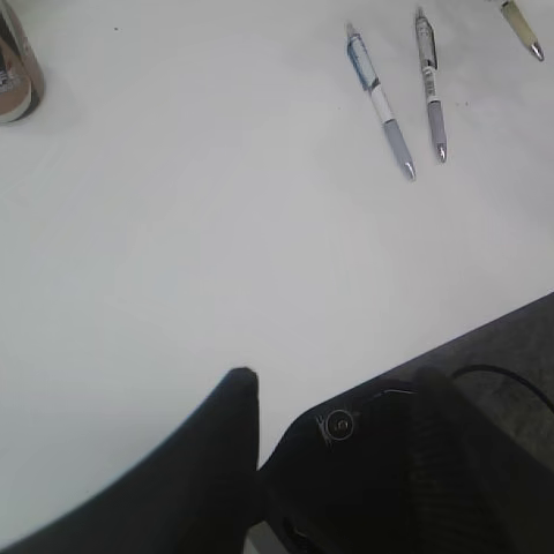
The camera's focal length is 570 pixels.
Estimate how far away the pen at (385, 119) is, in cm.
50.5
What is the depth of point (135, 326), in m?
0.397
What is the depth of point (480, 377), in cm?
133.6
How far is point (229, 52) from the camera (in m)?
0.464
